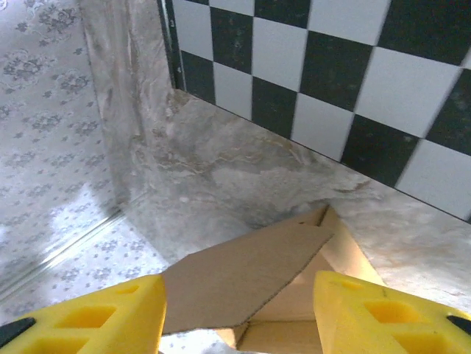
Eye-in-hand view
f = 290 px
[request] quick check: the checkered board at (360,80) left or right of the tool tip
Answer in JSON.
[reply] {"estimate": "right"}
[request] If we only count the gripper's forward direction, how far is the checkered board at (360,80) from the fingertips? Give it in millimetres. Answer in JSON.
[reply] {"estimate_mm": 99}
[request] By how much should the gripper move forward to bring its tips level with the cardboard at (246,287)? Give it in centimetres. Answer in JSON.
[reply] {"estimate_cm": 5.3}
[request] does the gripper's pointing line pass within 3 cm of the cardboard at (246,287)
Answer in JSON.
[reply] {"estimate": false}
